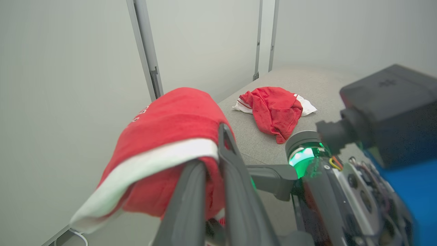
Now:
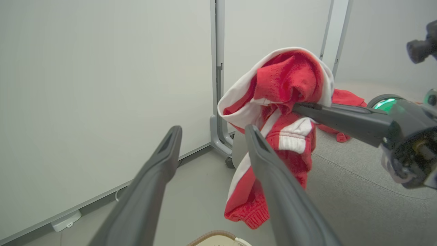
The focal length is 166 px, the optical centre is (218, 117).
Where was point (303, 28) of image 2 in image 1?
[238, 17]
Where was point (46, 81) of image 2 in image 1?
out of view
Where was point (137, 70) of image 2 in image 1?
[38, 95]
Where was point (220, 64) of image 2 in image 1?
[153, 68]
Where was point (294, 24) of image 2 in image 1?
[228, 15]
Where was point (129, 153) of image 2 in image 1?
[56, 196]
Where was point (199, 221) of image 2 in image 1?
out of view
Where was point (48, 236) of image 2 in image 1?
out of view
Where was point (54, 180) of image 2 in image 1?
out of view
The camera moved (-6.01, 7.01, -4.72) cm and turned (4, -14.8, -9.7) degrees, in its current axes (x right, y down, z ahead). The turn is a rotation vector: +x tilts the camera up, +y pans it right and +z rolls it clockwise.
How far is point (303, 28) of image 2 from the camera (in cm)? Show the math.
Match in image 1: (238, 17)
Lens distortion: small
With the camera's turn undone = (238, 17) rotated by (-4, 14.8, 9.7) degrees = (299, 34)
Disparity in y = 34 - 28 = 6 px, too small to triangulate
Estimated depth ≈ 112.2 cm
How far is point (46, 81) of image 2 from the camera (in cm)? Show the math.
Match in image 1: out of view, so can't triangulate
Estimated depth ≈ 44.4 cm
